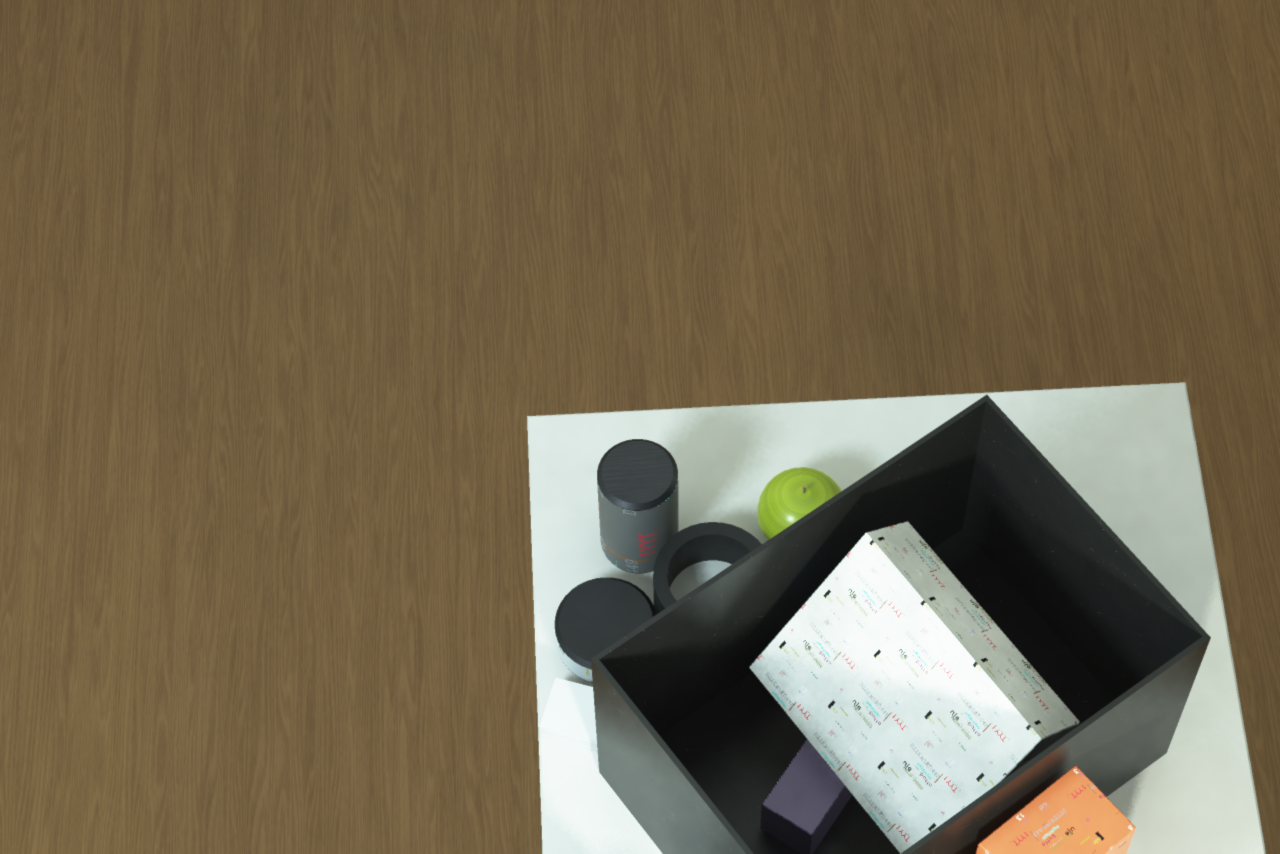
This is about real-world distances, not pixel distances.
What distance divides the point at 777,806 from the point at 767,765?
7.6cm

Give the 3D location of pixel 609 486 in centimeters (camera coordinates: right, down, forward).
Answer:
(-2.5, 4.8, 225.3)

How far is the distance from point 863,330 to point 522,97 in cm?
53.5

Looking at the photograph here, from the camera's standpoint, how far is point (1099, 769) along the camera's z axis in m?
2.160

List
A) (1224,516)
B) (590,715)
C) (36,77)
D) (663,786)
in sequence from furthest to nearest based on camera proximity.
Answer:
(36,77) → (1224,516) → (590,715) → (663,786)

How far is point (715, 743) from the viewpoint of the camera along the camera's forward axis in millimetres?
2270

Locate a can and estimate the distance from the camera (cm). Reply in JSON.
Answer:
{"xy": [637, 503], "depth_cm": 224.5}

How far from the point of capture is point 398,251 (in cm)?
336.2

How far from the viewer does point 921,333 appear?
3.295 metres

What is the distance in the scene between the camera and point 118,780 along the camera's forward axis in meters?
3.031

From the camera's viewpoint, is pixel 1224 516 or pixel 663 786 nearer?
pixel 663 786

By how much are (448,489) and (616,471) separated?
964 mm

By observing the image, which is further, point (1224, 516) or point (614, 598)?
point (1224, 516)

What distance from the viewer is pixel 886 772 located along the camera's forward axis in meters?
2.143

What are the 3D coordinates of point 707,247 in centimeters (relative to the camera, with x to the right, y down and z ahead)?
(8.1, -21.6, 335.9)

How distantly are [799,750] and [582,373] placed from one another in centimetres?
112.8

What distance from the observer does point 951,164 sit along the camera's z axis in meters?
3.413

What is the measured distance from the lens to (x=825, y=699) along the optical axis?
216.9 centimetres
